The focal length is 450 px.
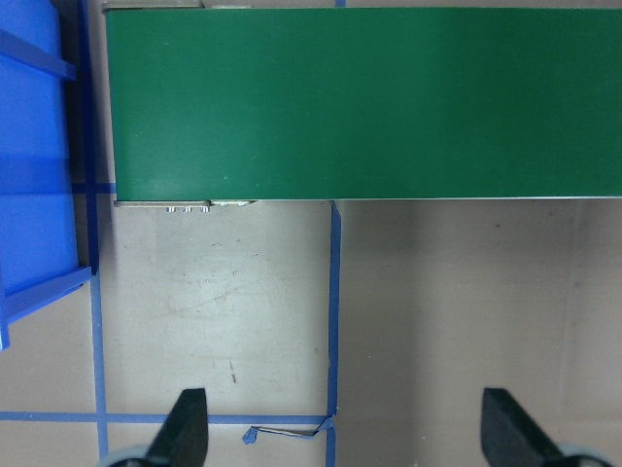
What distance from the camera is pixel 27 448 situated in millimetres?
477

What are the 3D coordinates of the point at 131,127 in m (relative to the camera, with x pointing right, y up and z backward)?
(-0.149, 0.088, -0.369)

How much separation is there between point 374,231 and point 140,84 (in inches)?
9.75

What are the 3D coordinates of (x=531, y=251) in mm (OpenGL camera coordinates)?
(218, -16, -452)

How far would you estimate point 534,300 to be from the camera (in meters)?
0.458

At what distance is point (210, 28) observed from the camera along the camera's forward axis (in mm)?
357

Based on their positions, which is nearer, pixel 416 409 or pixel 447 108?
pixel 447 108

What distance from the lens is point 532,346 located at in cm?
46.5

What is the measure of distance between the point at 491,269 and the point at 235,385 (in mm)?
287

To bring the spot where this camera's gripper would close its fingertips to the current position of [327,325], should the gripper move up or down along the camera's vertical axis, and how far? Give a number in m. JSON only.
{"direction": "down", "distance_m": 0.035}

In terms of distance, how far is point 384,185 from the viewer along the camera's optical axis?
0.373 meters

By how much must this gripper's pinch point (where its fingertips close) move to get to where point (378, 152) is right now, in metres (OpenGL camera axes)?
(0.041, 0.126, -0.211)

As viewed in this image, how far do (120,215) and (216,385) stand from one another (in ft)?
0.651

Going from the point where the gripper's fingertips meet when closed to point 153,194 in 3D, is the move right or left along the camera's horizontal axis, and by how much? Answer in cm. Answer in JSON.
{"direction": "left", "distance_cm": 14.6}

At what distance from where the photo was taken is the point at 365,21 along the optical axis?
0.357 meters

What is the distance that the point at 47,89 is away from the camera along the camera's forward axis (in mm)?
394

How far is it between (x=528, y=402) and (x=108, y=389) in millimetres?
439

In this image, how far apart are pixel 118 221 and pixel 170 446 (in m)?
0.376

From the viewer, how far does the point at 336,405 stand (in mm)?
472

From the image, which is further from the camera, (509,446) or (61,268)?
(61,268)

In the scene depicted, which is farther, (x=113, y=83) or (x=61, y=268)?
(x=61, y=268)

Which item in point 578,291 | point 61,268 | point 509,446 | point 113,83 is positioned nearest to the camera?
point 509,446

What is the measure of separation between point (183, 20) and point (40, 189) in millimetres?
187

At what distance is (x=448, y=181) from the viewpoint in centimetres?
37.3

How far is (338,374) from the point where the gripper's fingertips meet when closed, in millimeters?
319

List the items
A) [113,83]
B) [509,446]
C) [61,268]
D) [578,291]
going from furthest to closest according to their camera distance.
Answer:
[578,291] → [61,268] → [113,83] → [509,446]

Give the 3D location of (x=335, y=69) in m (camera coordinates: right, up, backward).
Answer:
(0.018, 0.134, -0.363)
